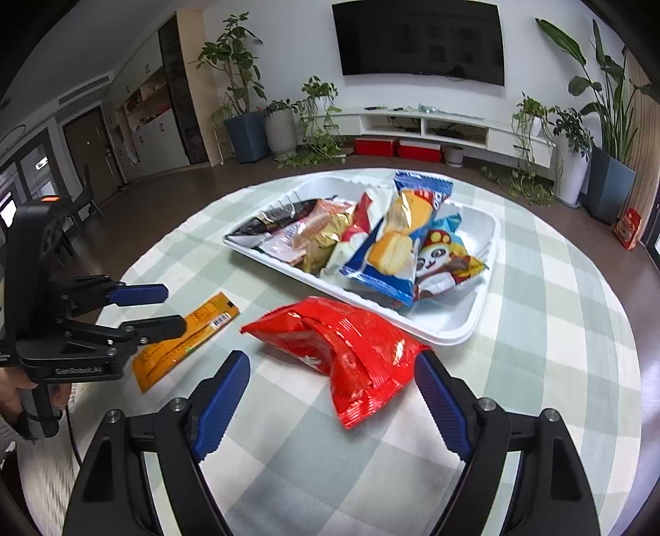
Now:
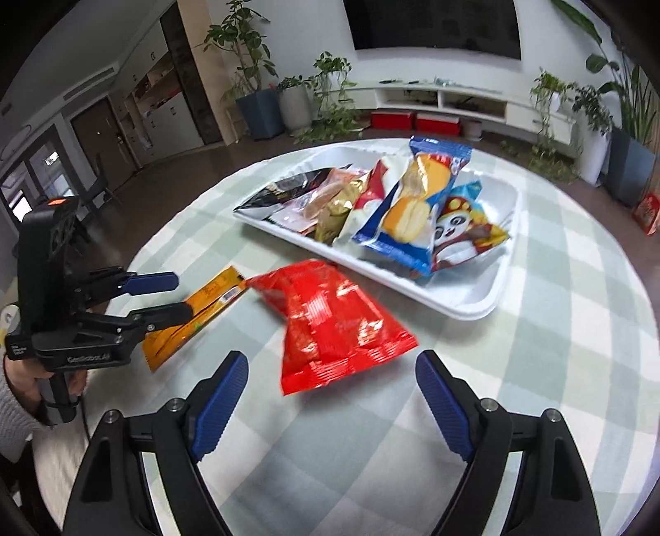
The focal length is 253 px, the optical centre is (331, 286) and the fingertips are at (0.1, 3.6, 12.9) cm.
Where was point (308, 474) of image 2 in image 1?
[302, 490]
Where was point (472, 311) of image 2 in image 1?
[451, 337]
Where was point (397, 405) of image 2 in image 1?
[384, 426]
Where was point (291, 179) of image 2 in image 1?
[280, 209]
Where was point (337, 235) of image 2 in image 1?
[324, 266]
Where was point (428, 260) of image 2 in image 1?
[410, 291]
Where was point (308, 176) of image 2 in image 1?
[296, 206]
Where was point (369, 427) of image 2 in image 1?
[359, 445]
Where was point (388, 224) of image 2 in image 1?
[373, 257]
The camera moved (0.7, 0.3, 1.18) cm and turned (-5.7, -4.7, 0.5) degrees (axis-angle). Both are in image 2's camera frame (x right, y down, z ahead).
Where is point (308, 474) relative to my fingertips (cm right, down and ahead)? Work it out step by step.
In image 1: (302, 490)
Lens distortion: too large to triangulate
Depth ≈ 11.8 cm
Right of the camera ≈ -1.3 cm
Down from the camera ≈ 11.0 cm
Offset = (right, down, depth) − fingertips = (-1.3, 11.0, 11.8) − (0.1, 3.6, 12.9) = (-1.4, 7.4, -1.1) cm
Between the fingers? no
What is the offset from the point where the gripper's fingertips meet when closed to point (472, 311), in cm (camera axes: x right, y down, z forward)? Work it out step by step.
In image 1: (451, 337)
Lens distortion: too large to triangulate
Depth ≈ 13.1 cm
Right of the camera ≈ 8.2 cm
Down from the camera ≈ 1.5 cm
Offset = (right, down, depth) − fingertips = (8.2, 1.5, 13.1) − (0.1, 3.6, 12.9) = (8.1, -2.1, 0.2) cm
Between the fingers? no
